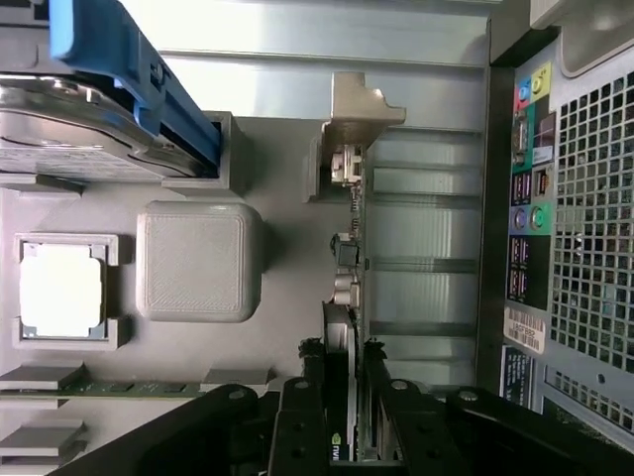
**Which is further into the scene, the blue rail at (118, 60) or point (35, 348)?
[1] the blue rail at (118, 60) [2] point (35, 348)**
2

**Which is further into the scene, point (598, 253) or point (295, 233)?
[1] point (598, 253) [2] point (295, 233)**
2

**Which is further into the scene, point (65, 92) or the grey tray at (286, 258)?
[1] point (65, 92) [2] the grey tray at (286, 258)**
2

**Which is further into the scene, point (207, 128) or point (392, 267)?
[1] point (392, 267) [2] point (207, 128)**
1

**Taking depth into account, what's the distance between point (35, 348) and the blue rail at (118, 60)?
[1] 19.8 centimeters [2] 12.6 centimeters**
1

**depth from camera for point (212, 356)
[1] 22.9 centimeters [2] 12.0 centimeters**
1

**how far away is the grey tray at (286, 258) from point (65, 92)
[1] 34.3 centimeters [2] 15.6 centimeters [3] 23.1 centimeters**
2

